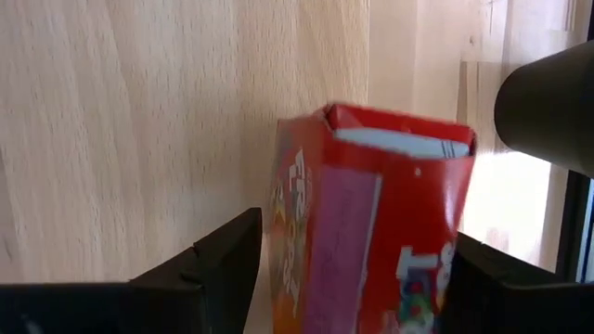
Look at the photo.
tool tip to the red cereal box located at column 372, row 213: 4.8 cm.
